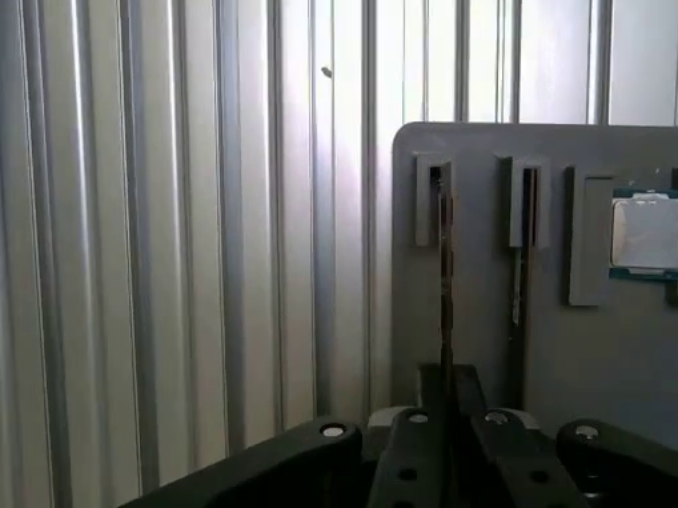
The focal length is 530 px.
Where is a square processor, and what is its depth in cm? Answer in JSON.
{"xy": [653, 240], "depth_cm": 21.5}
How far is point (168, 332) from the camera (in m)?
0.230
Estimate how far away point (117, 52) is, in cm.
21.9
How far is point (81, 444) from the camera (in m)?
0.234
